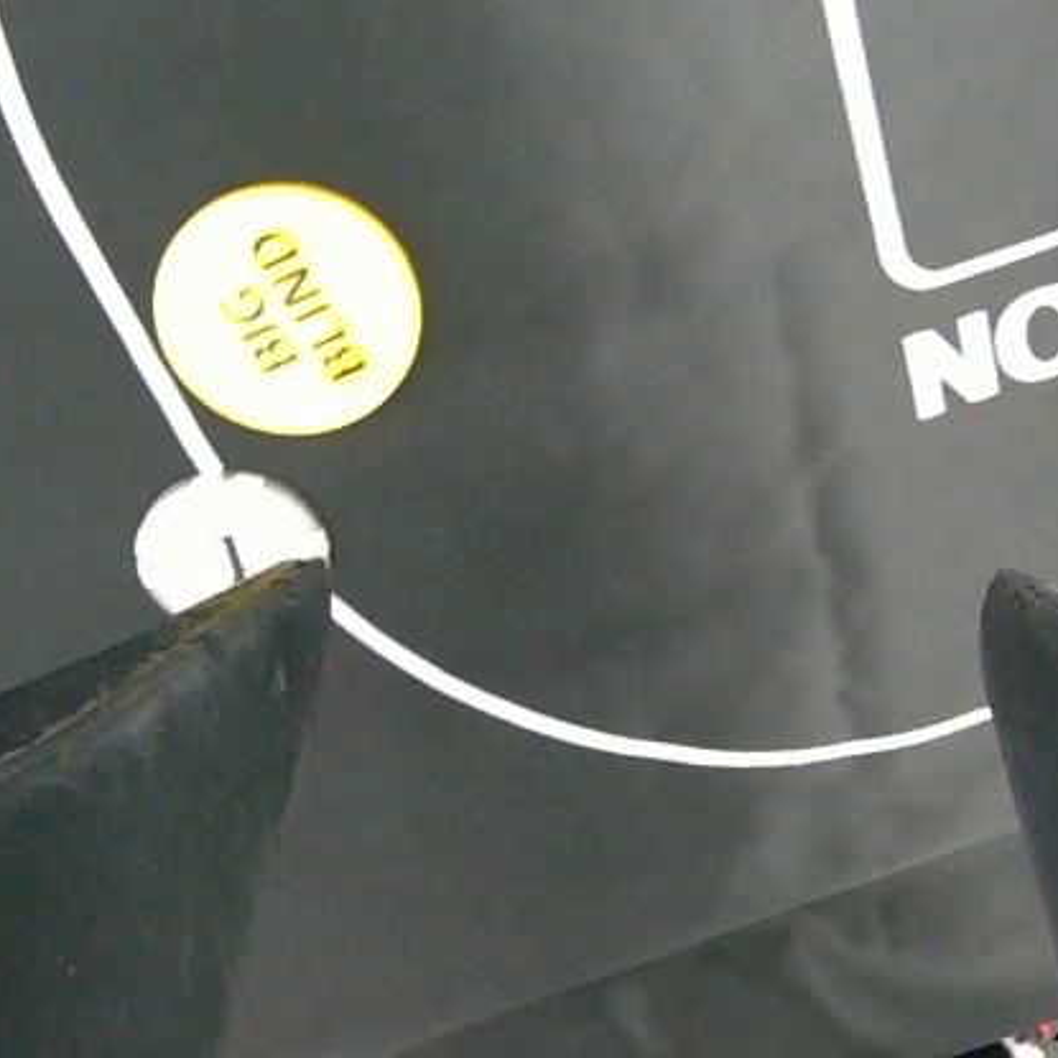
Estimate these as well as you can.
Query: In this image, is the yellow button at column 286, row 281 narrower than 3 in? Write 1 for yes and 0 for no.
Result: 1
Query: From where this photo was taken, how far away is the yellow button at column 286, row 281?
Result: around 21.3 cm
